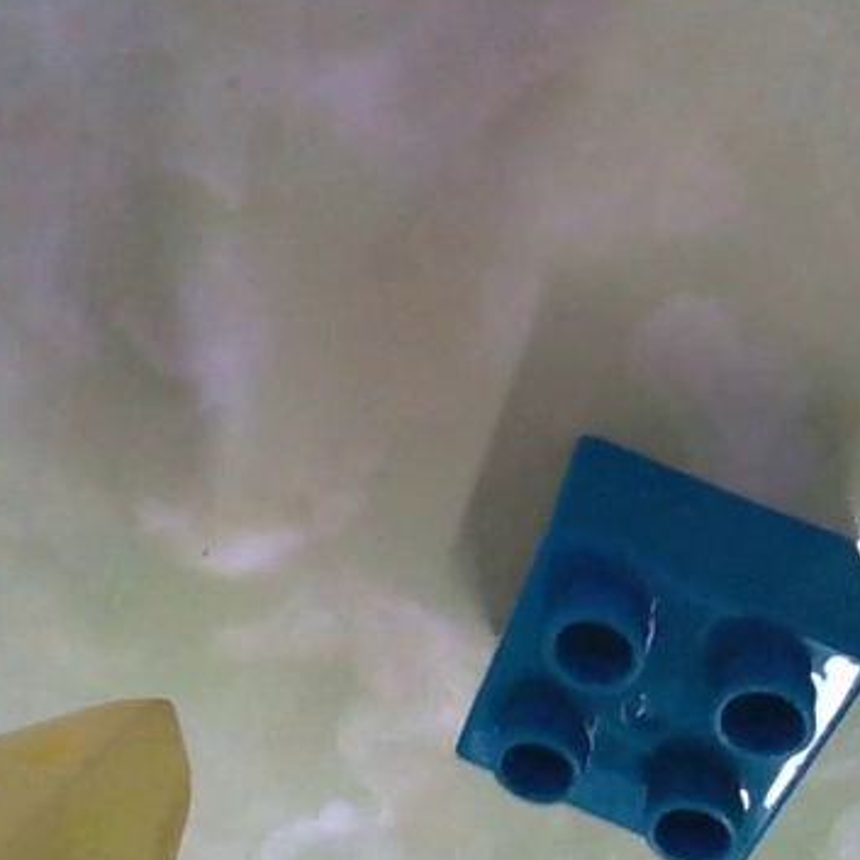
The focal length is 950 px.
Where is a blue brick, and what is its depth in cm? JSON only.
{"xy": [685, 654], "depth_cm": 9.0}
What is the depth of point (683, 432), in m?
0.099
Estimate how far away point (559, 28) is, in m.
0.086
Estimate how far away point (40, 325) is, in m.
0.112
